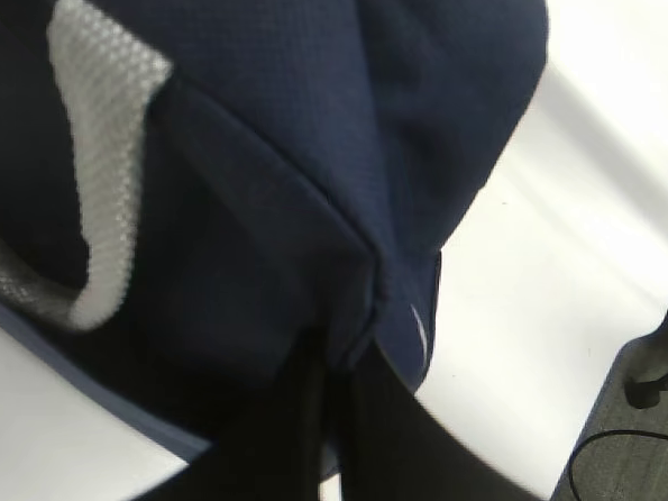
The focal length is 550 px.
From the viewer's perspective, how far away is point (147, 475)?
0.271 meters

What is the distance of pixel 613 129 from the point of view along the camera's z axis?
1.638 feet

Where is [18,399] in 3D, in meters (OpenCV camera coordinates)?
(-0.146, 0.069, 0.258)

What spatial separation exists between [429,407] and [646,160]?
0.329m

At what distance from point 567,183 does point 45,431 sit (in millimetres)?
403

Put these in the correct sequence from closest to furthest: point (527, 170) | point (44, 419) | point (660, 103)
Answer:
1. point (44, 419)
2. point (527, 170)
3. point (660, 103)

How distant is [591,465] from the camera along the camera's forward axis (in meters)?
1.401

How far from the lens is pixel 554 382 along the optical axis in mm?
388

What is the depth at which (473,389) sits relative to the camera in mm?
360

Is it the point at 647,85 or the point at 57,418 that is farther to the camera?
the point at 647,85

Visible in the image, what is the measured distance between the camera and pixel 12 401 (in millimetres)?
257

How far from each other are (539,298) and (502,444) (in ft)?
0.359

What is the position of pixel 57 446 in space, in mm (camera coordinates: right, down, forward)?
(-128, 91, 259)

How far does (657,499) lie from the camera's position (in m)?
1.456

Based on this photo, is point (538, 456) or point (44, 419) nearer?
point (44, 419)

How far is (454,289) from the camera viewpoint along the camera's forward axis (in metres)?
0.377

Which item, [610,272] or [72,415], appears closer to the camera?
[72,415]

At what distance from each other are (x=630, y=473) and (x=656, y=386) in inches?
9.78

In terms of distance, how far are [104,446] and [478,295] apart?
0.814 feet

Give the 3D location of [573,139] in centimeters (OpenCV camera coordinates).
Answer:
(20.3, -9.4, 47.3)

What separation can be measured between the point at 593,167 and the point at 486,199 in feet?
0.411

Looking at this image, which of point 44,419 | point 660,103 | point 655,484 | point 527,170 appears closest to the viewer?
point 44,419

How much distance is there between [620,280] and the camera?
1.464 feet
